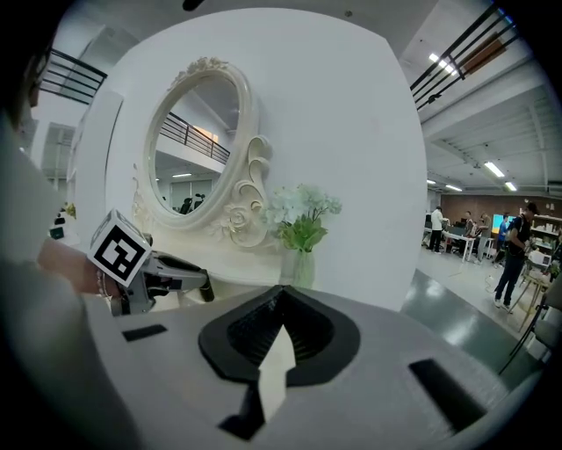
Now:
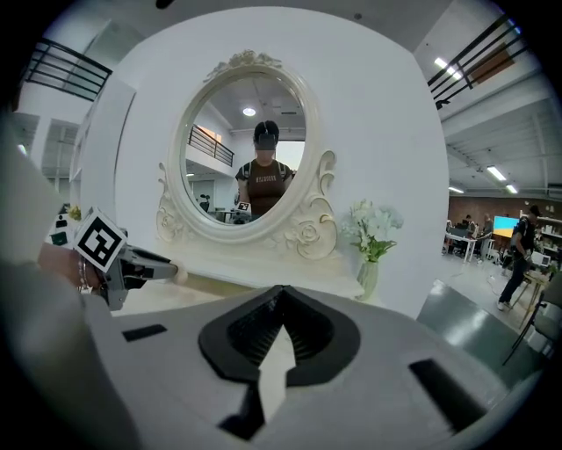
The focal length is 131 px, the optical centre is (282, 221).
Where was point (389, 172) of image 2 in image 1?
[336, 154]
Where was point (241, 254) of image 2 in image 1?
[188, 241]
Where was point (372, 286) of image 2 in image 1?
[310, 277]
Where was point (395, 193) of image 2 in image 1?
[345, 177]
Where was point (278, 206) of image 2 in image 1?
[212, 194]
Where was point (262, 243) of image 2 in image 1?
[203, 230]
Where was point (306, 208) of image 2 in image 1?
[237, 195]
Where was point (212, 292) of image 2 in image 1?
hidden
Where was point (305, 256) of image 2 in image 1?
[238, 243]
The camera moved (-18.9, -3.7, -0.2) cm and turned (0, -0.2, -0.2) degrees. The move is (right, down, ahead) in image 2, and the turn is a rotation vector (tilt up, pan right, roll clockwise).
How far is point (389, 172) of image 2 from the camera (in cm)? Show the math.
Match in image 1: (336, 154)
Lens distortion: too large to triangulate
Depth ~ 35.2 cm
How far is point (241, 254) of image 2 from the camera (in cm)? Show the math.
Match in image 1: (188, 241)
Lens distortion: too large to triangulate
Depth ~ 39.5 cm
